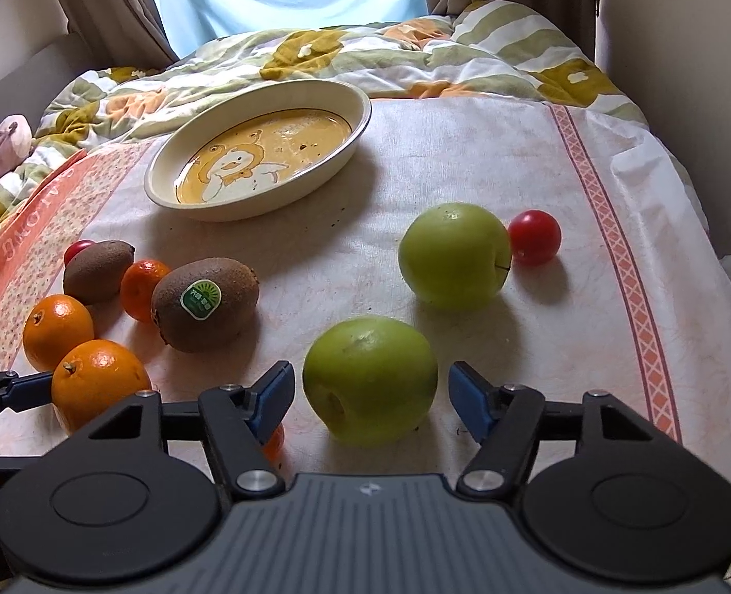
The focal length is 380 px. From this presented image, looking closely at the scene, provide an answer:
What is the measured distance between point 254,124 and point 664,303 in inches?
14.90

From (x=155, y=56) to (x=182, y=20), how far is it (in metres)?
0.205

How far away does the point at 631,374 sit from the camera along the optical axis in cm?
15.8

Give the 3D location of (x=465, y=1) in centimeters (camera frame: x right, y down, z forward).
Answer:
(32.0, -93.4, 92.8)

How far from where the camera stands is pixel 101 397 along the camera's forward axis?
14.9 cm

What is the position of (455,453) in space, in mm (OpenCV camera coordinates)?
(39, 68, 155)

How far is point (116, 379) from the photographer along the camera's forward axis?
6.25 inches

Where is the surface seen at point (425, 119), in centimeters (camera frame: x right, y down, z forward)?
(5.5, -15.9, 31.9)

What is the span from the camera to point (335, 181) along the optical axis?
0.920 feet

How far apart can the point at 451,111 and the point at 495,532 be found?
1.150 feet

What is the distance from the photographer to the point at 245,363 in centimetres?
19.9

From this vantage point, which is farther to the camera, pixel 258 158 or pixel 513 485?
pixel 258 158

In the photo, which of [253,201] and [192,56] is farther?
[192,56]

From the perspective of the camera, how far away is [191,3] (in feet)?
3.867

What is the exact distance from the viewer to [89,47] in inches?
44.52

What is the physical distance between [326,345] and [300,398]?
0.062 m

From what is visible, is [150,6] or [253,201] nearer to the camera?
[253,201]

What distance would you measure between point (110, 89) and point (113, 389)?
1490 mm

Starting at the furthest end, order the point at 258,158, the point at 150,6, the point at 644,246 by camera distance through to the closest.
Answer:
the point at 150,6 → the point at 258,158 → the point at 644,246

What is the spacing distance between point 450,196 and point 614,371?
15.4 centimetres

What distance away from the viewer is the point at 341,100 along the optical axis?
318mm

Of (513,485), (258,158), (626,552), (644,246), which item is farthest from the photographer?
(258,158)

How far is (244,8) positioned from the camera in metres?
1.209
